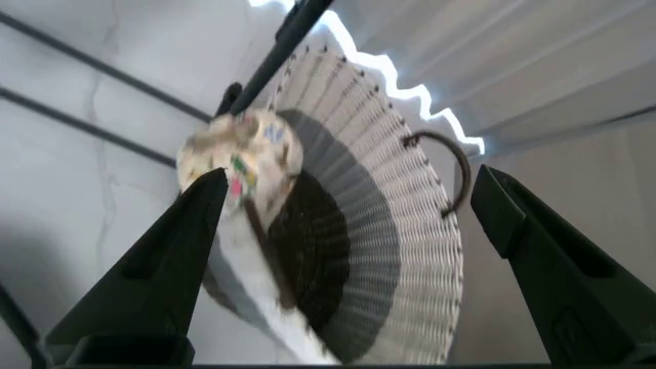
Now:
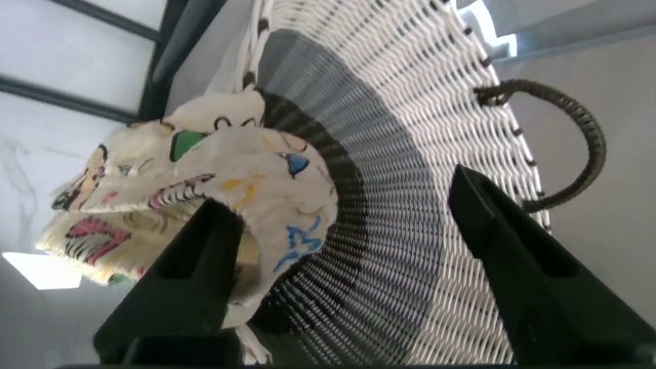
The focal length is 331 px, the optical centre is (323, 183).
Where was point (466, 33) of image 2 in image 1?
[390, 107]
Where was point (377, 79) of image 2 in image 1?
[349, 140]
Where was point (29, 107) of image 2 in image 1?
[127, 155]
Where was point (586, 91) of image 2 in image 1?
[534, 179]
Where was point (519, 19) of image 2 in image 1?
[477, 128]
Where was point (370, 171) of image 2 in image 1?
[350, 213]
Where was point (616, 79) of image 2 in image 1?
[554, 169]
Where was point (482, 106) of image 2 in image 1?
[406, 149]
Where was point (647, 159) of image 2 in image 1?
[586, 228]
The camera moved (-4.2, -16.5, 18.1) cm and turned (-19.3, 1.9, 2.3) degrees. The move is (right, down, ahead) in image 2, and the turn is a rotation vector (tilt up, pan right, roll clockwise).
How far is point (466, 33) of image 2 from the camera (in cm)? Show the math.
Match in image 1: (390, 107)
Lens distortion: small
With the camera's turn undone = (390, 107) rotated by (19.3, -1.9, -2.3) degrees = (382, -28)
Disparity in x = 382 - 466 = -84 px
Pixels from centre = 382 - 323 = 59 px
Depth = (focal length · move right - pixels from centre · move ahead) / disparity = (331 · (-4.2) - 59 · 18.1) / (-84) = (-1390.2 - 1067.9) / (-84) = -2458.1 / (-84) = 29.3 cm
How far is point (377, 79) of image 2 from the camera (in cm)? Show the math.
Match in image 1: (349, 140)
Lens distortion: small
With the camera's turn undone = (349, 140) rotated by (19.3, -1.9, -2.3) degrees = (336, 16)
Disparity in y = 16 - 79 = -63 px
Pixels from centre = 16 - 183 = -167 px
Depth = (focal length · move down - pixels from centre · move ahead) / disparity = (331 · (-16.5) - (-167) · 18.1) / (-63) = (-5461.5 - (-3022.7)) / (-63) = -2438.8 / (-63) = 38.7 cm
